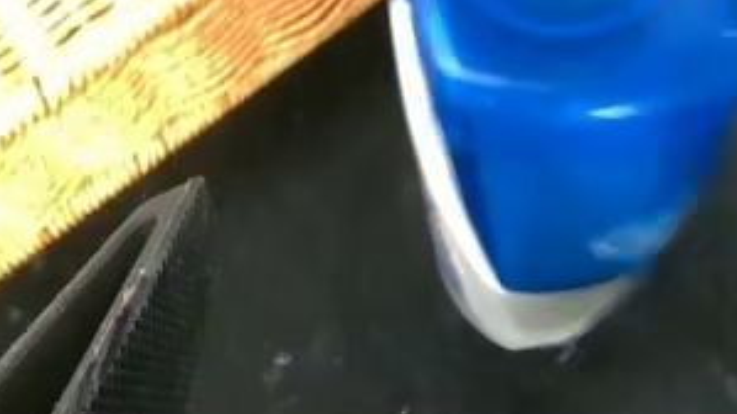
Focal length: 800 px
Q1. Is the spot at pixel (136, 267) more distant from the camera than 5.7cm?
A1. yes

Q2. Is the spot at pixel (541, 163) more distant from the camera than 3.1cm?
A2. yes

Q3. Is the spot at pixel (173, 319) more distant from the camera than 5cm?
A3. yes

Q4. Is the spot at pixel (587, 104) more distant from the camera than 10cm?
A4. no

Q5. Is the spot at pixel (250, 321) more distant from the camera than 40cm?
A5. no

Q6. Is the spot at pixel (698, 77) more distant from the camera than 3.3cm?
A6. yes

